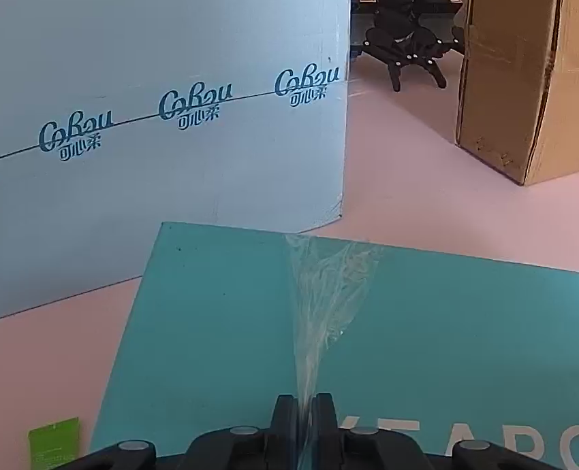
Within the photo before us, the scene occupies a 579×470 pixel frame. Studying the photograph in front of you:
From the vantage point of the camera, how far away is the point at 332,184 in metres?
0.44

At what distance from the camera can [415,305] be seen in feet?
0.65

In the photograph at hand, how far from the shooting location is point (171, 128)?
1.148 feet

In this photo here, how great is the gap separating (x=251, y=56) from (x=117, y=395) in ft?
0.85

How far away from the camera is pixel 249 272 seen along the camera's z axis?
205mm

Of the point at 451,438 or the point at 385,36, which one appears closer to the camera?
the point at 451,438

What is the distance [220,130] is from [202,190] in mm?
50

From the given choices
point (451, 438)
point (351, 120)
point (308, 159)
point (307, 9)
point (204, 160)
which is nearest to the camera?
point (451, 438)

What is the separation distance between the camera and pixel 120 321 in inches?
14.42

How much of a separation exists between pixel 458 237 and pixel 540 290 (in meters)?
0.24

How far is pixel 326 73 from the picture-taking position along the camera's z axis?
37.6 centimetres

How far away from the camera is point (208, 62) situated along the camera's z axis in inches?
13.21

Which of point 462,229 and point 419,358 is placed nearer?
point 419,358

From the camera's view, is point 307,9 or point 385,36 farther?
point 385,36

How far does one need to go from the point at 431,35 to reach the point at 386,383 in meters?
0.79

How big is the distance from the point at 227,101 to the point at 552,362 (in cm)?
27.4

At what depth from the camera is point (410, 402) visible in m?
0.17

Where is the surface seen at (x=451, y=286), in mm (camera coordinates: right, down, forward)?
(68, 21, 206)

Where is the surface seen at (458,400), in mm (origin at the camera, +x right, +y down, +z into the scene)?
(60, 58, 168)

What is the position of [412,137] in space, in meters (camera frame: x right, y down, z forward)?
(0.154, -0.126, 0.625)

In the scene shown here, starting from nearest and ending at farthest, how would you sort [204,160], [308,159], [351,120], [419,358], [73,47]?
[419,358] → [73,47] → [204,160] → [308,159] → [351,120]

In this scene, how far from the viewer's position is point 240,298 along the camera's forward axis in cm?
19.6

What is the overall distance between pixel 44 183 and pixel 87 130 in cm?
4.9
